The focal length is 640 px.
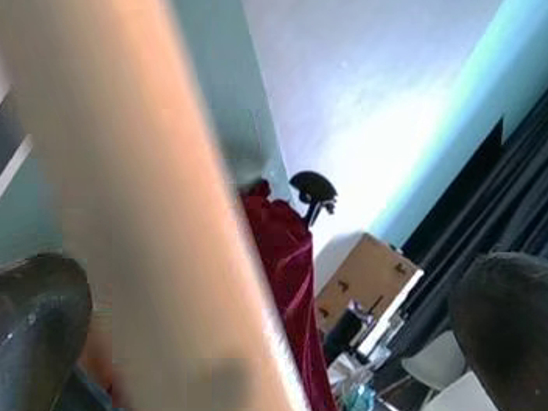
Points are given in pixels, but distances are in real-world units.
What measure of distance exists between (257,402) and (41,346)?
0.108ft

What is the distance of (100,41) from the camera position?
3.76 inches

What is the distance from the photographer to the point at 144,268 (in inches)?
3.66

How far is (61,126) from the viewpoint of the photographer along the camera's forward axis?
95mm

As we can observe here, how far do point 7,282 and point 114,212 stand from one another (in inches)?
0.75

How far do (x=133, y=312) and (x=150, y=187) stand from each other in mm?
19

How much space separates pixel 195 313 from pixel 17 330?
0.089 feet

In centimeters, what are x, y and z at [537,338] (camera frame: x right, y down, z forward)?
(3.4, 1.7, 8.4)

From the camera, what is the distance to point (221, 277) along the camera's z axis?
9.7 centimetres

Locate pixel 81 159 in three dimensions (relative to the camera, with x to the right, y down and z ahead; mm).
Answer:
(-29, -7, 94)

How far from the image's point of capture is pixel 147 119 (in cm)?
9.6

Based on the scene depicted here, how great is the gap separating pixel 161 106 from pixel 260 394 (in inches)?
1.83

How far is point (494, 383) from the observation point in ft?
0.320

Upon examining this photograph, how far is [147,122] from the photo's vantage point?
0.096 metres

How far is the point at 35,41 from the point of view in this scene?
0.094m

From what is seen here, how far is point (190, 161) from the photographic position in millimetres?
100

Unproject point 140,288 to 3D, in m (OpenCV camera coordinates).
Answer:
(-0.020, 0.012, 0.093)
